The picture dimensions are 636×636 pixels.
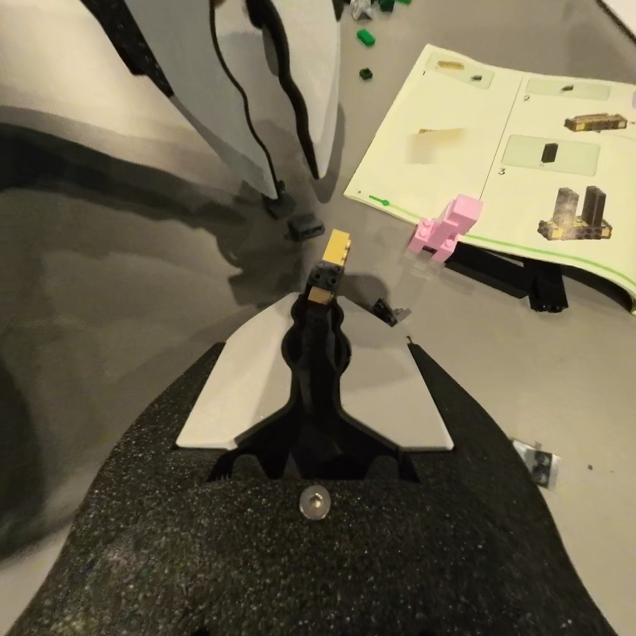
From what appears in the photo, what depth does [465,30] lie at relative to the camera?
0.236 meters

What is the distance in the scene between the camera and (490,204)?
0.176 meters

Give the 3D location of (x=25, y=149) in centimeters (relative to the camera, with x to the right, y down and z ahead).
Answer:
(-19.9, -11.4, 18.1)

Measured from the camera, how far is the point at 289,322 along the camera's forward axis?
0.343 feet

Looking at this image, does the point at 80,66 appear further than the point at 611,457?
Yes

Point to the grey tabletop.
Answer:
(482, 396)

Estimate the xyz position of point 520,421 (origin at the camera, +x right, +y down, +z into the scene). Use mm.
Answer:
(106, 55, 140)

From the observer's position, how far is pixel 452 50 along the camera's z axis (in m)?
0.228

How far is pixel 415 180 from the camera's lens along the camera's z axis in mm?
185

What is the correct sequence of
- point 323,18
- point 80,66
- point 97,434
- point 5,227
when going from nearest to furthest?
point 323,18
point 97,434
point 5,227
point 80,66

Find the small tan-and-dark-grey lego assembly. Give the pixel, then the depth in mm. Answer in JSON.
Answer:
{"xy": [328, 266], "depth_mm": 138}

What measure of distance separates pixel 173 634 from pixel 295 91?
157 mm

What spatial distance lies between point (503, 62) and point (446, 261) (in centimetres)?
20.6

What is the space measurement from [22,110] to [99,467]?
25.4 cm

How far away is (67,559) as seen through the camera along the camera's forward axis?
45 mm

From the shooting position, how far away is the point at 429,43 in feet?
0.754

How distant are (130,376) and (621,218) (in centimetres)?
29.7

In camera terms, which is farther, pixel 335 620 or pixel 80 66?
pixel 80 66

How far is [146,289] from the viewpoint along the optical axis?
15.5 centimetres
